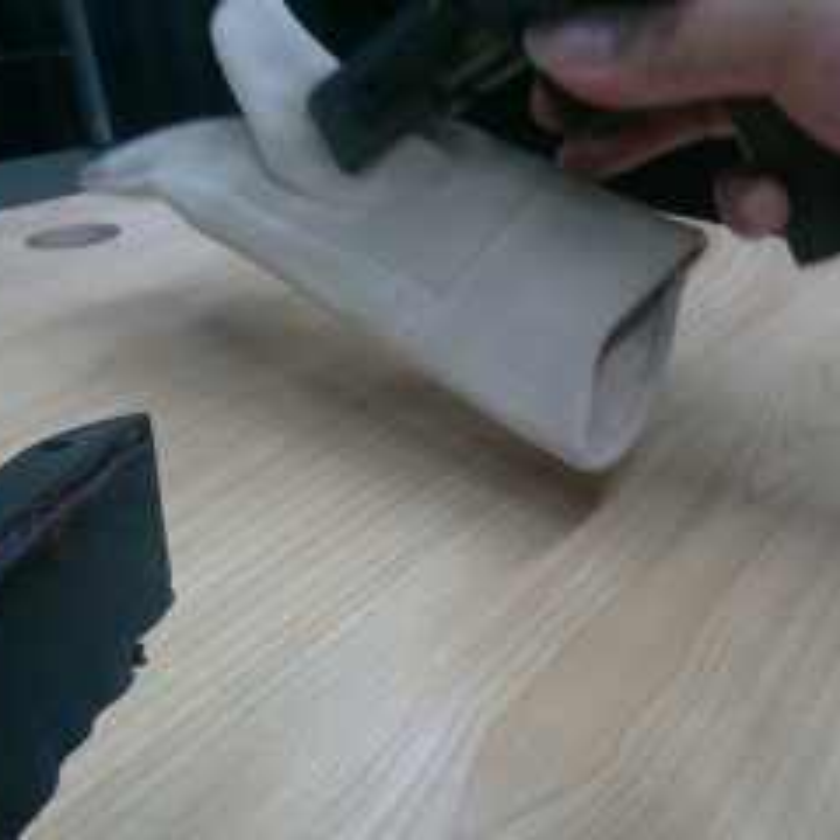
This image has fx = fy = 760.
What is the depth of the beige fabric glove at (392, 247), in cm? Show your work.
Real span ≈ 6.5 cm
Opposite edges: (352, 319), (461, 127)
Apparent span = sqrt((461 - 352)^2 + (319 - 127)^2) = 221 px
Depth = focal length * real span / apparent span = 760 * 6.5 / 221 = 22.4 cm
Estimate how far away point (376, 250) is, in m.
0.22
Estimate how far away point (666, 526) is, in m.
0.21
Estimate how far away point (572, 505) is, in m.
0.22
